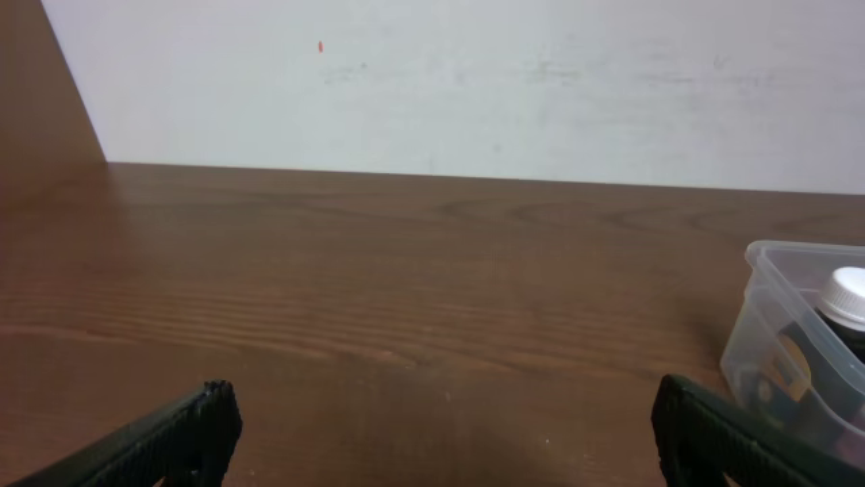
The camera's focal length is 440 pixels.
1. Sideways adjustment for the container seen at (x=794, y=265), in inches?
right 9.3
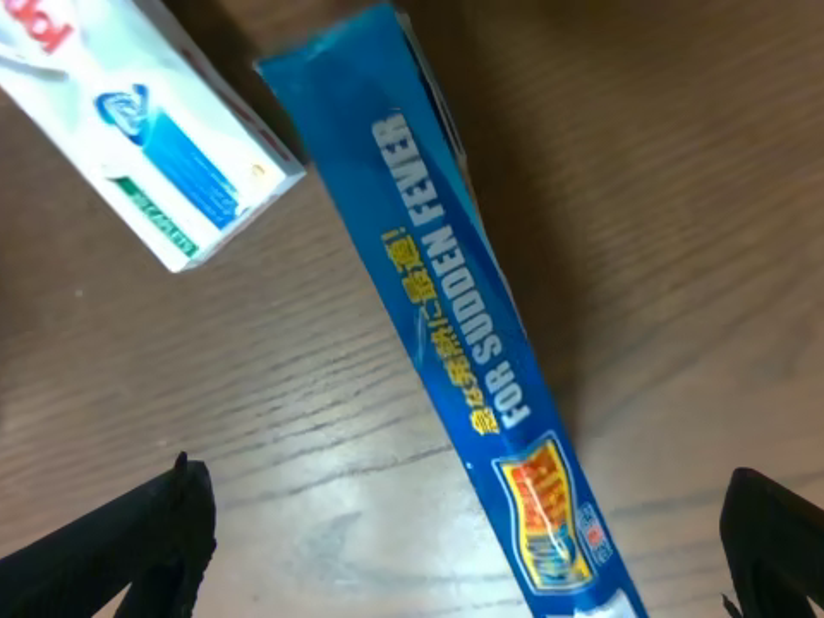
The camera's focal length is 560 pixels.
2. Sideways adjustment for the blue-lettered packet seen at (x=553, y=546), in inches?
right 0.7
